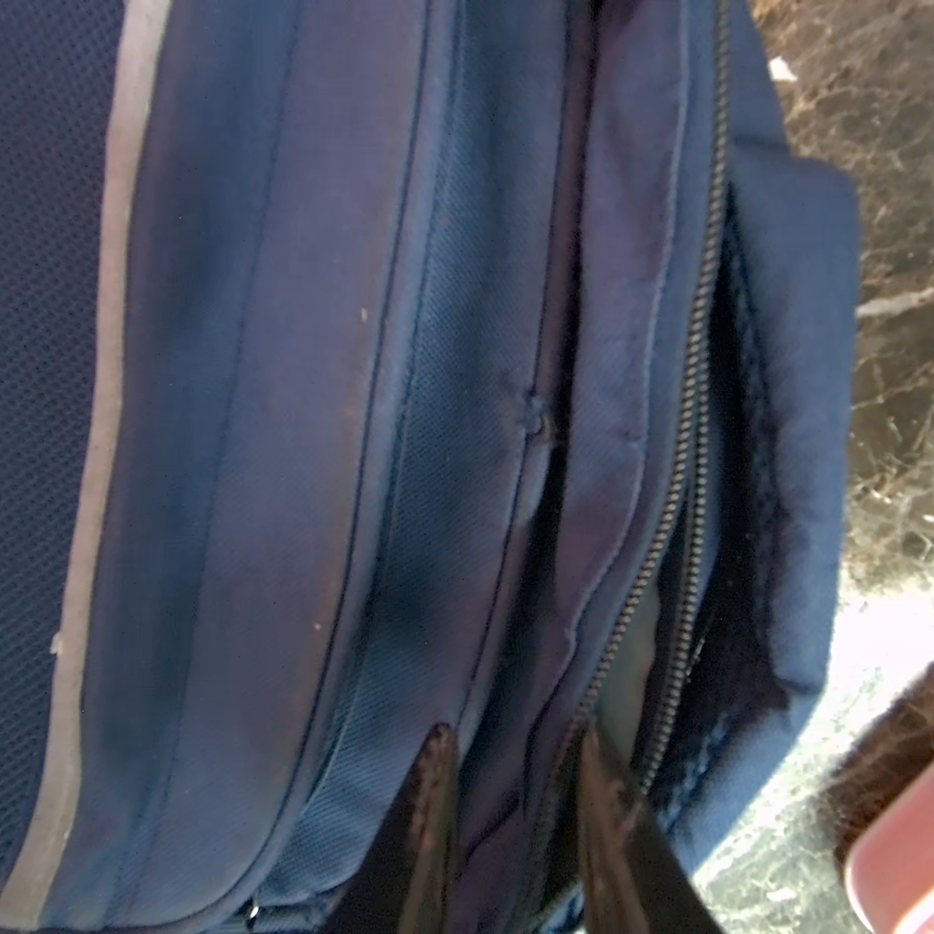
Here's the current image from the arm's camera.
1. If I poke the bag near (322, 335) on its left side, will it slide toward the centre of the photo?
Yes
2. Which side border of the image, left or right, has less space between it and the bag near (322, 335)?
Left
